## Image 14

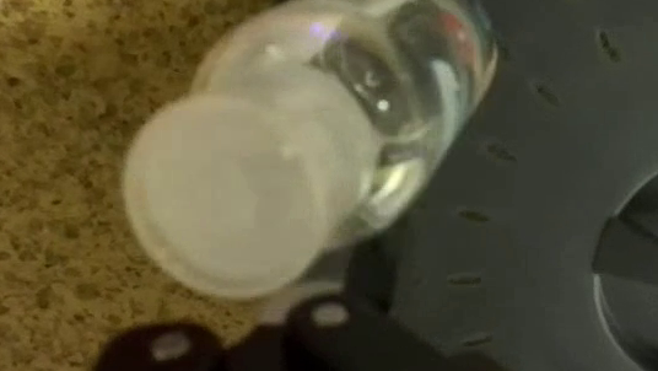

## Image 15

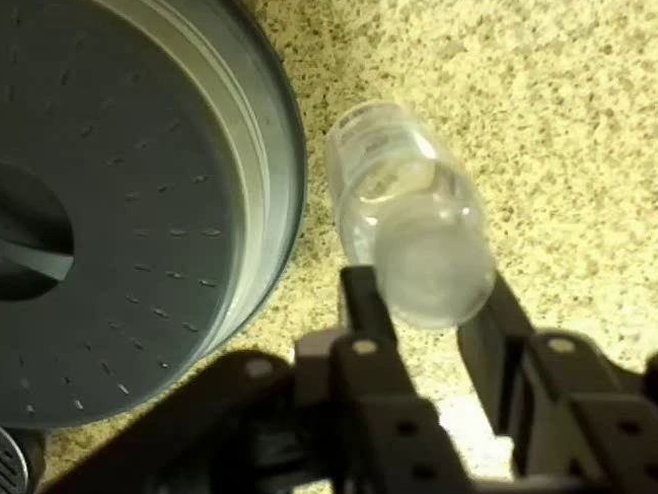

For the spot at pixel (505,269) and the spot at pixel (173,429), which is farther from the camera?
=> The spot at pixel (505,269).
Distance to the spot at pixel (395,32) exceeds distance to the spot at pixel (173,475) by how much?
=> 0.271 meters.
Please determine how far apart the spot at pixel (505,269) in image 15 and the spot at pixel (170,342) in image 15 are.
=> 0.191 meters.
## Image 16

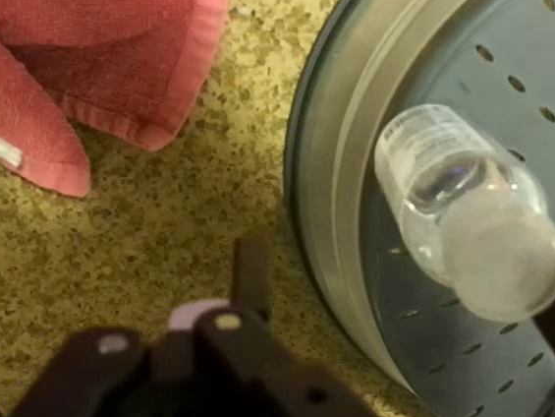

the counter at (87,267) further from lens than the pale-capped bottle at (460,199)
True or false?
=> True.
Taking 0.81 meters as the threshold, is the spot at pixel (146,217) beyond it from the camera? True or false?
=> False.
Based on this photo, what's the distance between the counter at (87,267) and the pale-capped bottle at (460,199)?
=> 0.224 meters.
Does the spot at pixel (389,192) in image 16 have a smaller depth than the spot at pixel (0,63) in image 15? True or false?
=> True.
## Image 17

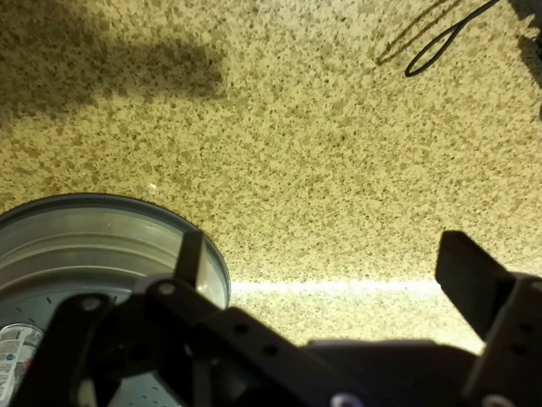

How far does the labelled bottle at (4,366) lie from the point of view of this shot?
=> 0.289 meters.
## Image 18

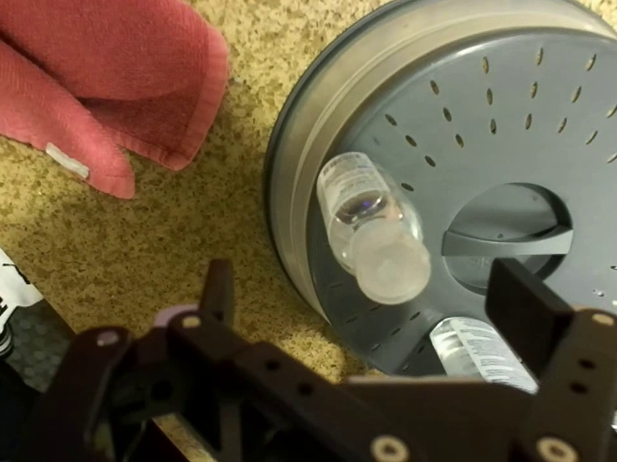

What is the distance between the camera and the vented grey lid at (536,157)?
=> 0.241 meters.
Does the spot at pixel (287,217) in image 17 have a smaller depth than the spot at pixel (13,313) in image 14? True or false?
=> False.
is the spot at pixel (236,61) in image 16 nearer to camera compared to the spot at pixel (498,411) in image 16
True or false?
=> False.
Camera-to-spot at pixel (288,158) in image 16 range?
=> 0.317 meters.
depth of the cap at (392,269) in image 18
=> 0.152 meters.
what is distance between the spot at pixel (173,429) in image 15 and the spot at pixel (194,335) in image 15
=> 0.235 meters.
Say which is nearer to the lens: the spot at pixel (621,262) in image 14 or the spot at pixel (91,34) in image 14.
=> The spot at pixel (621,262) in image 14.
